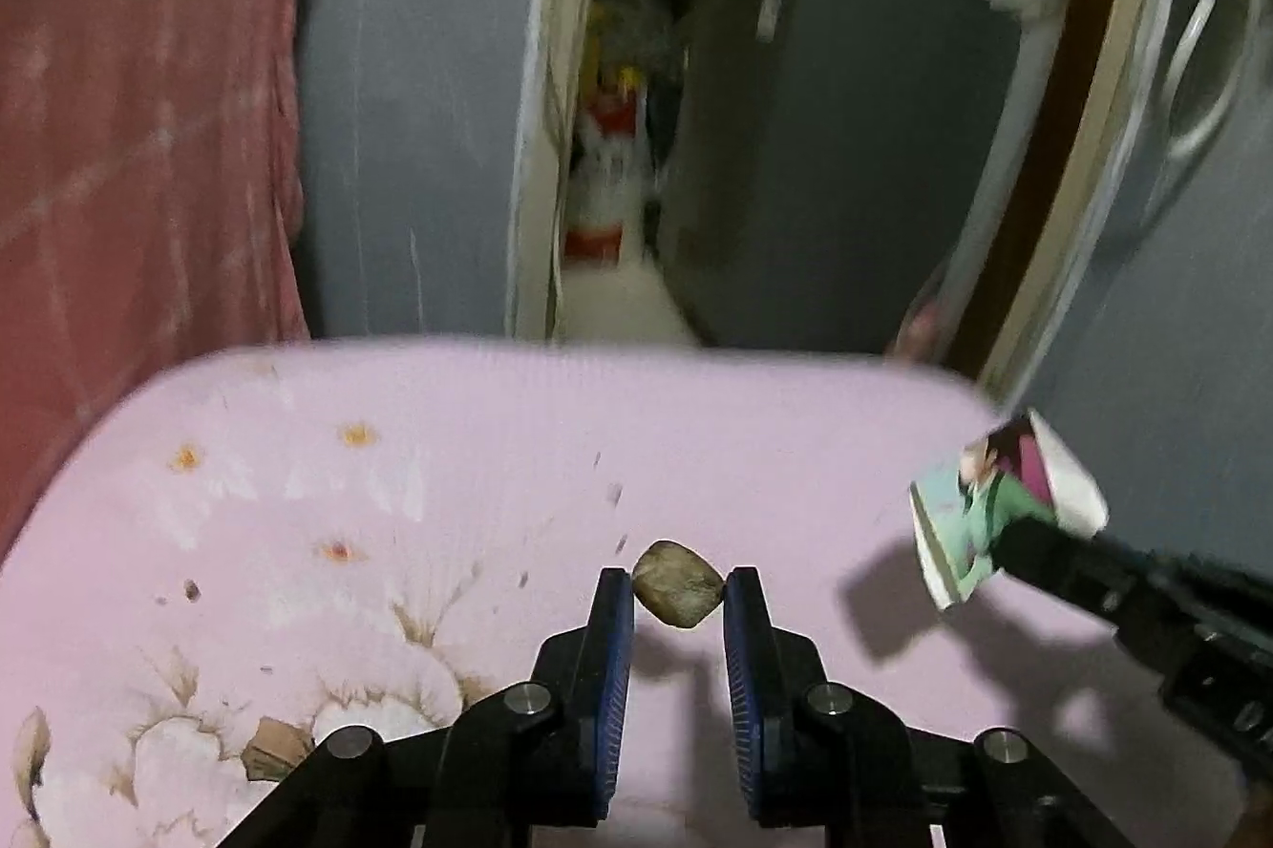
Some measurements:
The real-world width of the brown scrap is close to twenty millimetres.
